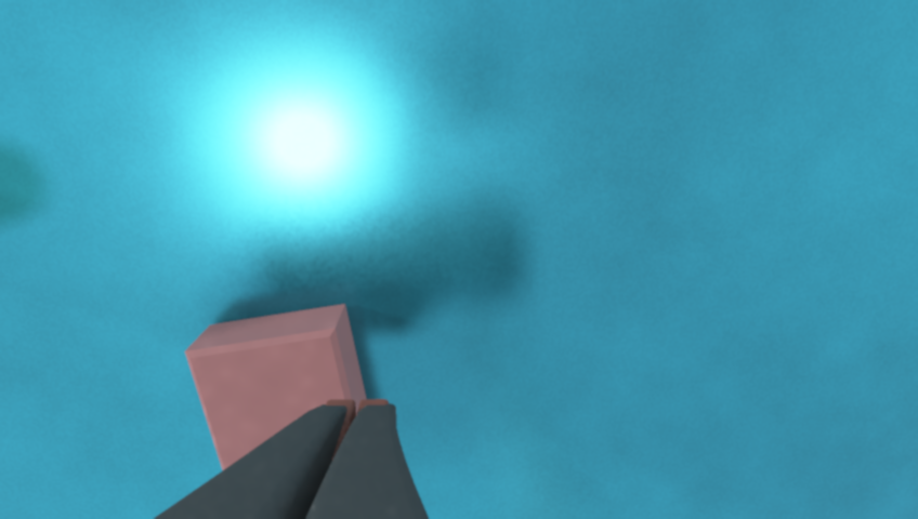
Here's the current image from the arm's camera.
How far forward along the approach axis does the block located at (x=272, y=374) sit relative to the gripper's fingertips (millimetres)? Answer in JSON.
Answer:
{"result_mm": 16}
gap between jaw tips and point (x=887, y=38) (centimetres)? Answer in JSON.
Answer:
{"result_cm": 14.8}
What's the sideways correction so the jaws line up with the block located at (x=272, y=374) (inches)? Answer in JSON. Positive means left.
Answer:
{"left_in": 0.9}
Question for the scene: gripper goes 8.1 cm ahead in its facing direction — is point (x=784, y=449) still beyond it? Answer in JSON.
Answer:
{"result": false}
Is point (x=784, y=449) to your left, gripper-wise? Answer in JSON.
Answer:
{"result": false}
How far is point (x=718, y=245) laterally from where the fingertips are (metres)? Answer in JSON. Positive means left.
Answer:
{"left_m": -0.086}
